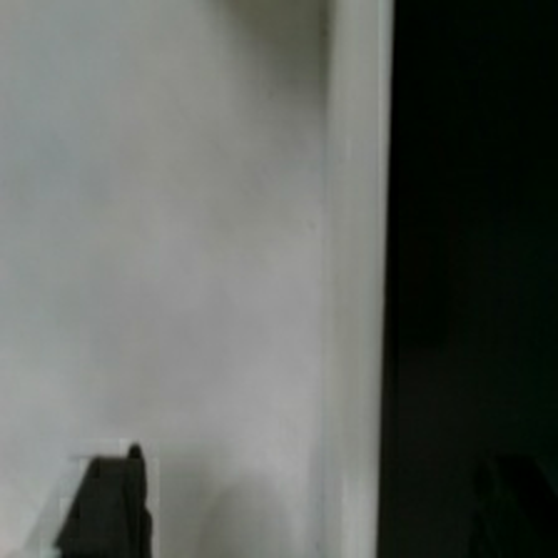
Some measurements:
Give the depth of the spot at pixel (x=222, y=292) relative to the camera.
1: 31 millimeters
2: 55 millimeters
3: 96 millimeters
3
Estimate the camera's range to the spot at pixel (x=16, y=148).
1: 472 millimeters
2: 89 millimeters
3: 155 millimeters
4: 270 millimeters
2
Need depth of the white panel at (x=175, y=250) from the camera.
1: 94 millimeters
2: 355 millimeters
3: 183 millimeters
1
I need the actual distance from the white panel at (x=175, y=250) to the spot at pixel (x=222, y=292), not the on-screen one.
13 millimeters.
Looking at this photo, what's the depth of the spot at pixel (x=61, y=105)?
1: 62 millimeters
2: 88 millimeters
2
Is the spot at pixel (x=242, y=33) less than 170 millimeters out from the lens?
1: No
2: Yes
2
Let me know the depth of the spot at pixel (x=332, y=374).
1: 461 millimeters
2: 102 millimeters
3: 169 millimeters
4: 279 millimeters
2
